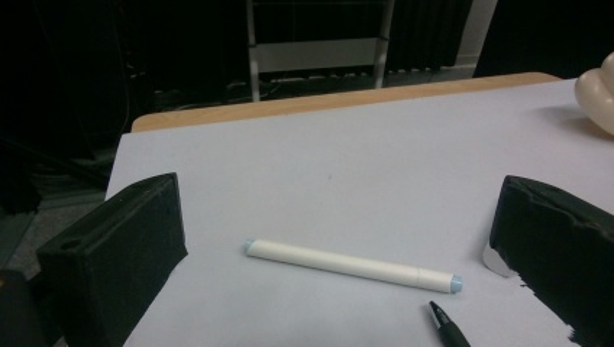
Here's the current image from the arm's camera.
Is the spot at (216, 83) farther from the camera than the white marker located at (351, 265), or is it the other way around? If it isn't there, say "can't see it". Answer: The spot at (216, 83) is further away.
